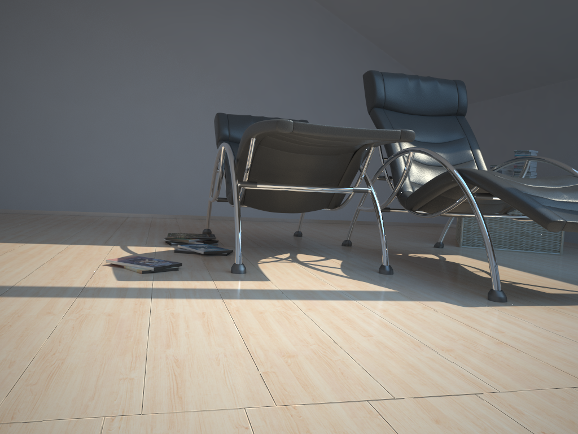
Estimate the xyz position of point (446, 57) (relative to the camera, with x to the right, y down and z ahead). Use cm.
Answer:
(167, -169, 531)

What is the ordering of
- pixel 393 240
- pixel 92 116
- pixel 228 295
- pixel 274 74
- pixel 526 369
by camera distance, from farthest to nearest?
pixel 274 74 > pixel 92 116 > pixel 393 240 > pixel 228 295 > pixel 526 369

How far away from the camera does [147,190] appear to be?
538 centimetres

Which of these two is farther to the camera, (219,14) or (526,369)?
(219,14)

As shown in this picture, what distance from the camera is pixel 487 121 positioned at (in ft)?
18.6

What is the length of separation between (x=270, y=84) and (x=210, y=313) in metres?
4.40

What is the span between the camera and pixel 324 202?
310 cm

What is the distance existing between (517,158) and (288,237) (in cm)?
184

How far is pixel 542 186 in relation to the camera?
2.33 m

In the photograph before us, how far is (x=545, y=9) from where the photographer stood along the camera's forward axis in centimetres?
388

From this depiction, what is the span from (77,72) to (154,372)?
4.80m

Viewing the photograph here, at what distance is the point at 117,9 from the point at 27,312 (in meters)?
4.50

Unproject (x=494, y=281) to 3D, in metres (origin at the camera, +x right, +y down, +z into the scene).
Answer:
(0.84, 0.26, 2.04)

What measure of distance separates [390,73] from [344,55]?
251cm

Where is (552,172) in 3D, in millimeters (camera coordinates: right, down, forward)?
(2473, -421, 4701)

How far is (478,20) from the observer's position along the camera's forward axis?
445cm

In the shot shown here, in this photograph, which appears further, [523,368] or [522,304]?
[522,304]

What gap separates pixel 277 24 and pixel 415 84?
2649 mm

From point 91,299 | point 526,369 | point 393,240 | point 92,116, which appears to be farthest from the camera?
point 92,116

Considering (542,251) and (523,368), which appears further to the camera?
(542,251)

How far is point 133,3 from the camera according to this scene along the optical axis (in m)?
5.21

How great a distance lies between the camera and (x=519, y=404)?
1.03 metres

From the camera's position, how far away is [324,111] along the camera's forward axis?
5.80 meters
